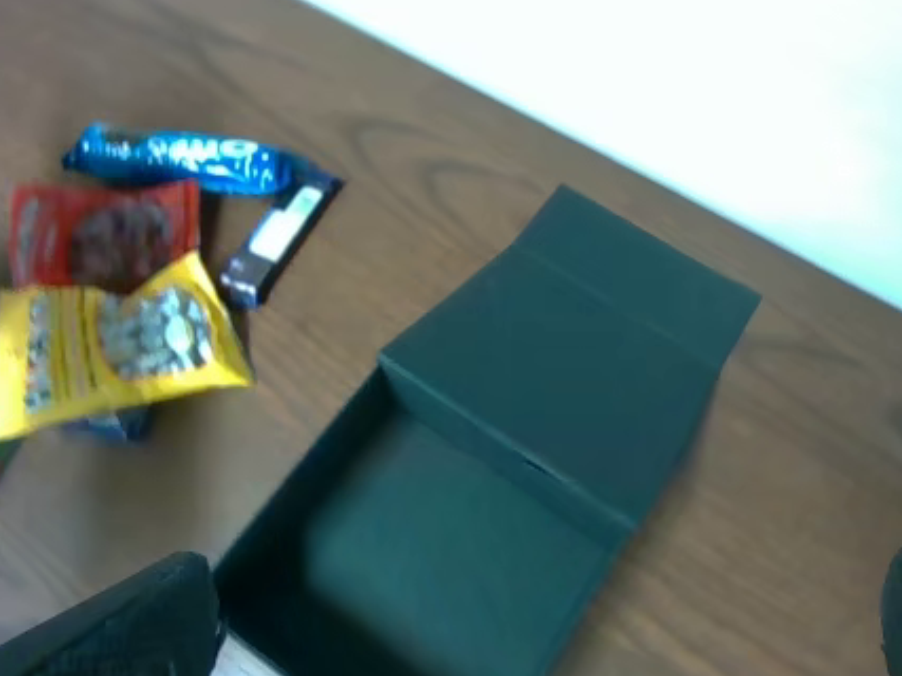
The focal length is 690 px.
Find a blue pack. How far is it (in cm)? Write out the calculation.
Pixel: (241, 167)
Edge pixels: (71, 149), (292, 171)
Size in pixels = √((292 - 71)² + (171 - 149)²) = 222 px
True size ≈ 18.1 cm
Distance = focal length · true size / size in pixels = 690 · 18.1 / 222 = 56.3 cm
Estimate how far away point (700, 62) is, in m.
0.525
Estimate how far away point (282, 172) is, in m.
0.574
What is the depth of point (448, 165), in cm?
61.6
